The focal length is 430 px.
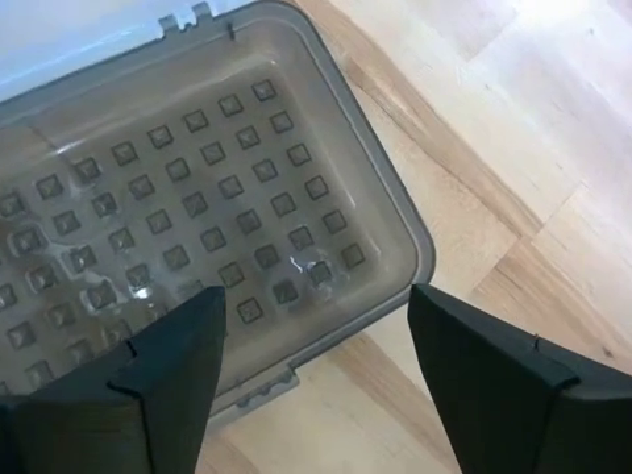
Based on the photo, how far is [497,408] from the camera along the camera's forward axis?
0.243 ft

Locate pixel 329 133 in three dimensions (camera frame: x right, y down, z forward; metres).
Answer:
(0.006, -0.048, 0.199)

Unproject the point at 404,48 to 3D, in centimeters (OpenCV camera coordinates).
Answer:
(4.4, -9.4, 21.6)

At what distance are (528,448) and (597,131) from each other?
21.6cm

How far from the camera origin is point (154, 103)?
184 millimetres

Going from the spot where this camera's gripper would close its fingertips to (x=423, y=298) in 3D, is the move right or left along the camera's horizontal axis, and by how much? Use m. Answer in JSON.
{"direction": "right", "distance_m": 0.021}

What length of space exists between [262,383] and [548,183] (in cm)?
16.9

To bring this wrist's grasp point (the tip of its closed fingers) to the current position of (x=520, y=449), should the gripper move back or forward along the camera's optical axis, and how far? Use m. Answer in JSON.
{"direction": "back", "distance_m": 0.041}

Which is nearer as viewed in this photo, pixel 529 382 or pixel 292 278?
pixel 529 382

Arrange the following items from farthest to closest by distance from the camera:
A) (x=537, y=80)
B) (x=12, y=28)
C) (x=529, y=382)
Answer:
1. (x=537, y=80)
2. (x=12, y=28)
3. (x=529, y=382)

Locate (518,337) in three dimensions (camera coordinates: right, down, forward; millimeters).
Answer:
(36, 18, 79)

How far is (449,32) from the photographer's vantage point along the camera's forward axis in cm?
22.2

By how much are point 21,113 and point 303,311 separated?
0.479 feet

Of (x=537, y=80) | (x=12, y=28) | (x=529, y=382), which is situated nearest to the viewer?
(x=529, y=382)

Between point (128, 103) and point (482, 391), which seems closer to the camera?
point (482, 391)

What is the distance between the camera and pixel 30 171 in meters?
0.171

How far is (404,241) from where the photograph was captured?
20.0 centimetres

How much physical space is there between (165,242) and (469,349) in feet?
0.443

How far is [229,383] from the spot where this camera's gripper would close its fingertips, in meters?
0.089

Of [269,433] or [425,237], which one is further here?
[425,237]

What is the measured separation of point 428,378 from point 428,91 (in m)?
0.159

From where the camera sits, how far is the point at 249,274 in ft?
0.602

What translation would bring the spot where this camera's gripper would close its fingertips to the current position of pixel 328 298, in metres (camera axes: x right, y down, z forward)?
(0.002, 0.008, 0.080)

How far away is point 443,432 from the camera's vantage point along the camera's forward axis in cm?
19.3

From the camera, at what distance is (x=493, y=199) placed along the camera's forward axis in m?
0.213

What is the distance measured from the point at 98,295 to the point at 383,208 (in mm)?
130

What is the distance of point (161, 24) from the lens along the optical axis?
0.158m
